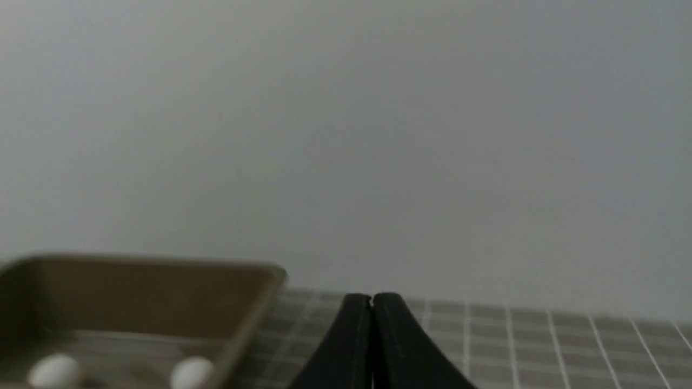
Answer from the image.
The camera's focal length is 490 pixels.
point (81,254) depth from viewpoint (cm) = 54.5
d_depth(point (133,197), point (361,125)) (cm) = 9.2
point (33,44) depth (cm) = 61.7
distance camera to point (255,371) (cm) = 51.3
